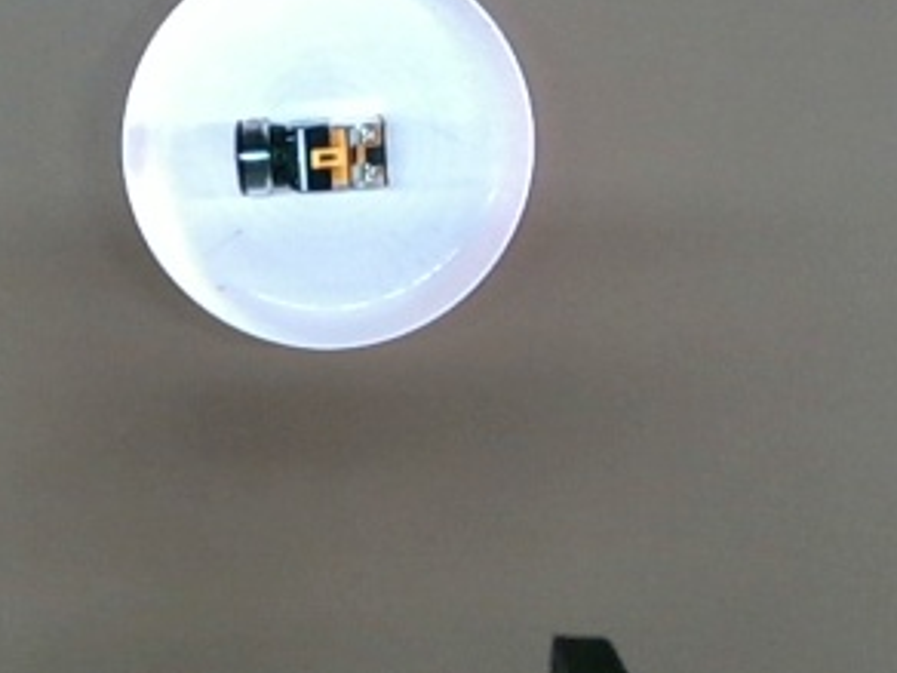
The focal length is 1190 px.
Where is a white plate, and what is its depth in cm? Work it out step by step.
Location: (314, 29)
Edges: (124, 145), (532, 145)
Apparent size = 532 - 124 = 408 px
Real size: about 18.6 cm
Distance = focal length * real size / apparent size = 1190 * 18.6 / 408 = 54.2 cm
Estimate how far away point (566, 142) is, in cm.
55.1
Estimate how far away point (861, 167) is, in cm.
55.2
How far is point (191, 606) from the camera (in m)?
0.60
